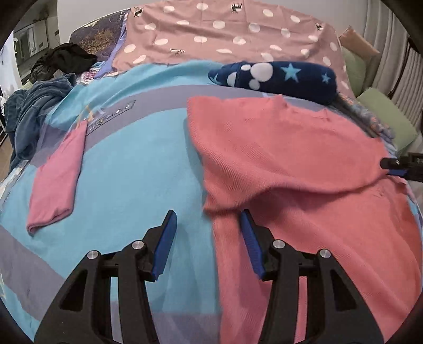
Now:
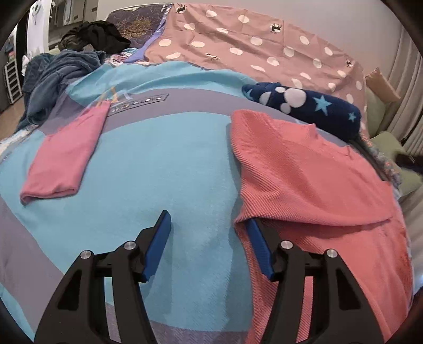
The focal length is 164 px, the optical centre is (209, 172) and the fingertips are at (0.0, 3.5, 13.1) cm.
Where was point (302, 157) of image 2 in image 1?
[270, 130]
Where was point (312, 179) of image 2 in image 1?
[285, 151]
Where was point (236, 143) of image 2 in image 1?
[194, 132]
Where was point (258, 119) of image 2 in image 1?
[213, 103]
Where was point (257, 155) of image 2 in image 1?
[216, 139]
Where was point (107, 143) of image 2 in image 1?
[90, 160]
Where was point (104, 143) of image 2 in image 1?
[87, 161]
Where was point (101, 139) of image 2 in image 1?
[85, 158]
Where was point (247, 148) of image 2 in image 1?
[205, 135]
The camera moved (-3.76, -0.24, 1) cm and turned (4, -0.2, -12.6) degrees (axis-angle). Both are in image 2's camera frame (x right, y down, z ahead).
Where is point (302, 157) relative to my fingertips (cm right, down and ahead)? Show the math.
Match in image 1: (270, 130)
Lens distortion: too large to triangulate
Estimated depth: about 17.9 cm
Right of the camera: about 11.5 cm
Down from the camera: about -1.9 cm
From the fingertips = (right, down, depth) - fingertips = (11.5, -1.9, 17.9) - (0.0, 3.5, 13.1) = (11.5, -5.4, 4.8) cm
Would closing now pinch that exact spot? no
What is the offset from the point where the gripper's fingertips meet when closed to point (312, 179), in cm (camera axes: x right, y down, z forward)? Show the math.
Match in image 1: (285, 151)
Lens distortion: too large to triangulate
Estimated depth: about 15.6 cm
Right of the camera: about 11.5 cm
Down from the camera: about 0.8 cm
From the fingertips = (right, down, depth) - fingertips = (11.5, 0.8, 15.6) - (0.0, 3.5, 13.1) = (11.5, -2.7, 2.5) cm
Would closing now pinch that exact spot? no
